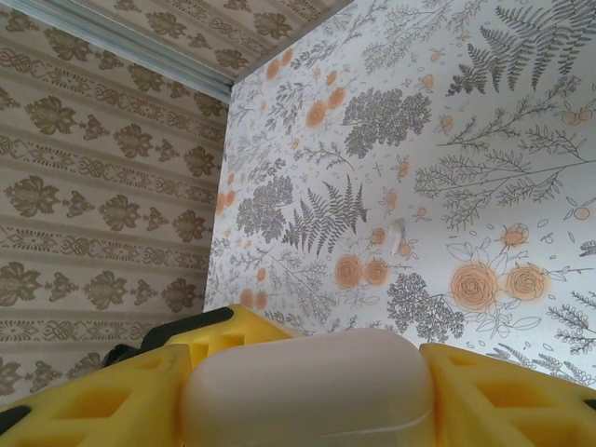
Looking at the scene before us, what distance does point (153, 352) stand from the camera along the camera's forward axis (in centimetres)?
8.6

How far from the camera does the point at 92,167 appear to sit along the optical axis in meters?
0.65

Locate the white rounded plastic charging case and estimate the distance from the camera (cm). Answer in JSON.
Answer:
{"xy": [306, 386], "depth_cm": 7.8}

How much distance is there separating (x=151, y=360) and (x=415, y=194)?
33.8cm

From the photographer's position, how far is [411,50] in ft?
1.36

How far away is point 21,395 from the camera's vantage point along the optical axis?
22.08 inches

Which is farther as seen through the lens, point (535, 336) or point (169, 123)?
point (169, 123)

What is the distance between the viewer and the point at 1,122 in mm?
571

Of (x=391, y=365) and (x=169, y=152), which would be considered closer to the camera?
(x=391, y=365)

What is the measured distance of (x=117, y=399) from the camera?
71 millimetres

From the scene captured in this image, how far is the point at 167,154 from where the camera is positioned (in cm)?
74.1

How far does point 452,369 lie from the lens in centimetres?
7.5

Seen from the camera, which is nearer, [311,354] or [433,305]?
[311,354]

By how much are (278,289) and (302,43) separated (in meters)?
0.40

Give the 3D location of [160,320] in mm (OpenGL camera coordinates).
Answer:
(-273, -190, -707)

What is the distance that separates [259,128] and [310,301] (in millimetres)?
337

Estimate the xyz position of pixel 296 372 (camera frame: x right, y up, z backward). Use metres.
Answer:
(-0.001, -0.033, -0.080)

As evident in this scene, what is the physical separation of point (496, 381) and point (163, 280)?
72.1 centimetres
